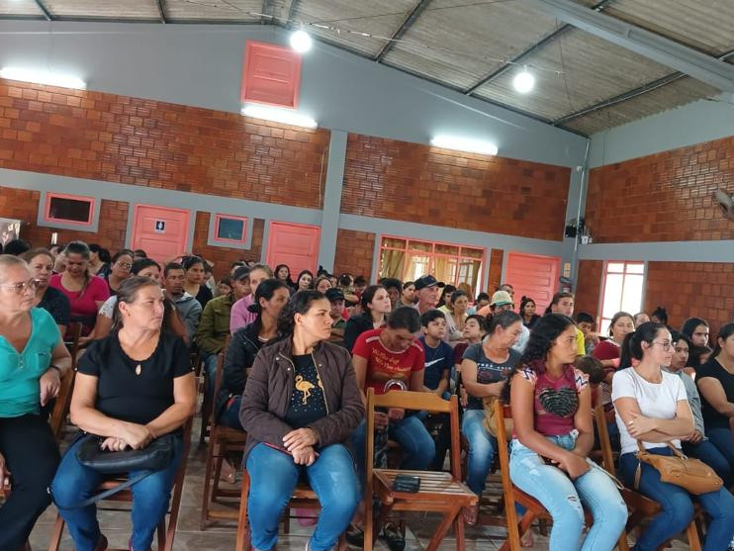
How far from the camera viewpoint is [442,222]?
1309 centimetres

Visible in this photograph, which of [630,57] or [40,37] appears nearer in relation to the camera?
[630,57]

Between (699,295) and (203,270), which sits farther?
(699,295)

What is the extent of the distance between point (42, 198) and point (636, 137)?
9926 mm

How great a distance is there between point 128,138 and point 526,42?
6.60 meters

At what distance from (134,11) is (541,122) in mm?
7411

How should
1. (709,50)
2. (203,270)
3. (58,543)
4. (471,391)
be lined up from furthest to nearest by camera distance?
(709,50) > (203,270) > (471,391) > (58,543)

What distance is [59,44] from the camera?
38.3 ft

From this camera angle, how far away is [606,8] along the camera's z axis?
27.9ft

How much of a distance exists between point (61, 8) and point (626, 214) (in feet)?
31.8

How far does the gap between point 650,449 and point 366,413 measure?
4.55 ft

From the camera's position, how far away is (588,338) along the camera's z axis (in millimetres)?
6705

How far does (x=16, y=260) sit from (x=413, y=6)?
8.52 meters

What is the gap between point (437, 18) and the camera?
33.9 ft

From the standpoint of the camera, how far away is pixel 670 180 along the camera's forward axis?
1103 cm

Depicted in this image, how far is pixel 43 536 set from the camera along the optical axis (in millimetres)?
3334

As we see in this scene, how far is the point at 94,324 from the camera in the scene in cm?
506

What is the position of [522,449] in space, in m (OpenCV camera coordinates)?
(0.72, 0.80, 3.23)

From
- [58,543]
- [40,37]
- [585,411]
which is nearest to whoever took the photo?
[58,543]

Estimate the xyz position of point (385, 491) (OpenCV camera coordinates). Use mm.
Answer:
(80, 905, 2981)

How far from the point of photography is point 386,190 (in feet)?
42.3

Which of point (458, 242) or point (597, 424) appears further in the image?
point (458, 242)

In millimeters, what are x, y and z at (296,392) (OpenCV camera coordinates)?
(-302, 504, 3095)
